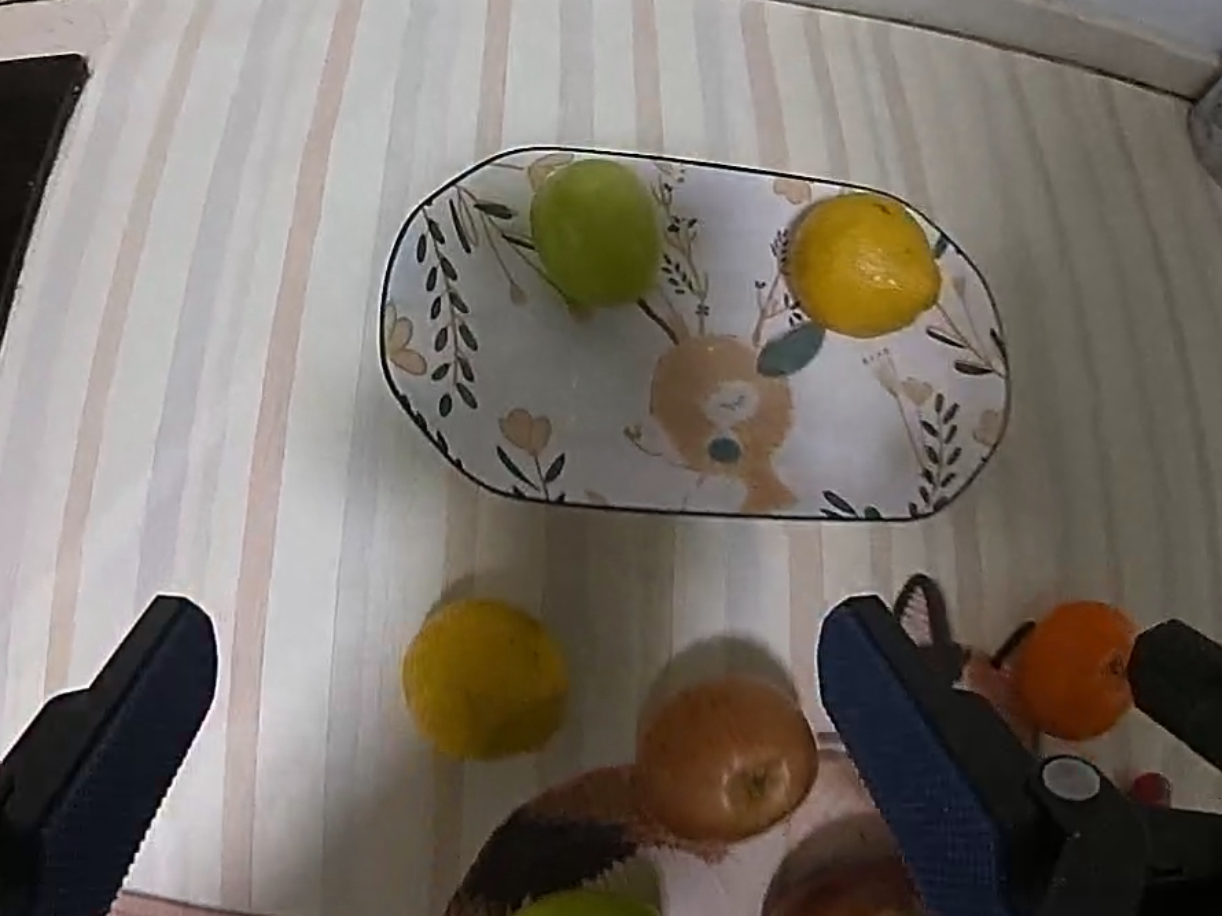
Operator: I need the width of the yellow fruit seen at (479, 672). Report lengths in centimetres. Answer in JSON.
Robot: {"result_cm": 5.6}
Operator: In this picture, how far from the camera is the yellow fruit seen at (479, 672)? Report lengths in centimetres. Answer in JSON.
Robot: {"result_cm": 26.5}
